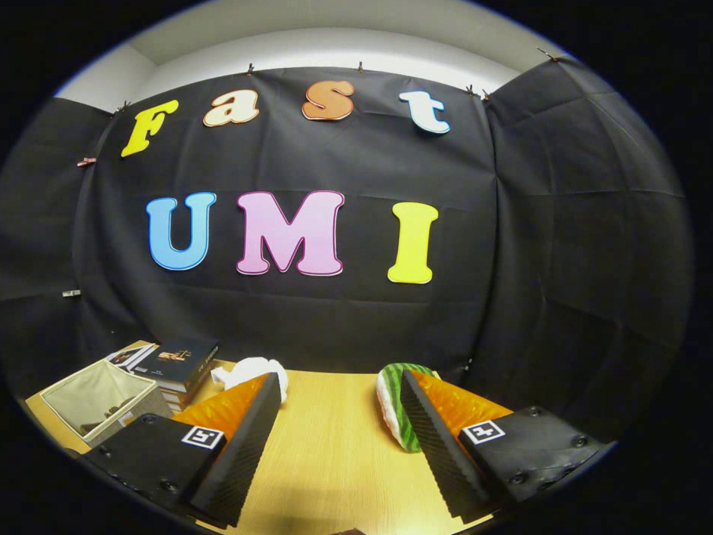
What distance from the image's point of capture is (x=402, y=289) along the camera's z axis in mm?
864

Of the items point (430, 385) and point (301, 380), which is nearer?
point (430, 385)

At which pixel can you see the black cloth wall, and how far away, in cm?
[320,320], 83.4 cm

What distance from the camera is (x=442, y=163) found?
828mm

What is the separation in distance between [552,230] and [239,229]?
1.071 m

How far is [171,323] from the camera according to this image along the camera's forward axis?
2.471 ft

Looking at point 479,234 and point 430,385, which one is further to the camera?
point 479,234

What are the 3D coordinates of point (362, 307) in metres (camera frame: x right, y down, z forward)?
(0.023, 0.161, 0.851)

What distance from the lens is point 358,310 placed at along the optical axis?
2.788 feet

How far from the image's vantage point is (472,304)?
3.014ft

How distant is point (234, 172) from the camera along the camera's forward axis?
73.0 cm

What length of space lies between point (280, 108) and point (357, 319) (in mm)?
947

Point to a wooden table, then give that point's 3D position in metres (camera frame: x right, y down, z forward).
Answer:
[328, 448], at (-0.050, 0.415, 0.366)

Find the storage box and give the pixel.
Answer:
[106,403]

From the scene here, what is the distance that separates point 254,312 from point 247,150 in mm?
663

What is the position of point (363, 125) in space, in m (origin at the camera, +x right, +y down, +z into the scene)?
(0.034, -0.596, 0.769)

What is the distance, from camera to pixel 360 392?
587 mm

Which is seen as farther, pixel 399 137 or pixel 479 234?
pixel 479 234

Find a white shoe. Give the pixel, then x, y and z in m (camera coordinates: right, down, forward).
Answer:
[257, 368], at (-0.234, 0.277, 0.515)

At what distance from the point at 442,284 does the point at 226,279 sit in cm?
78.0

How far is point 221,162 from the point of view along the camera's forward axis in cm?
71.7
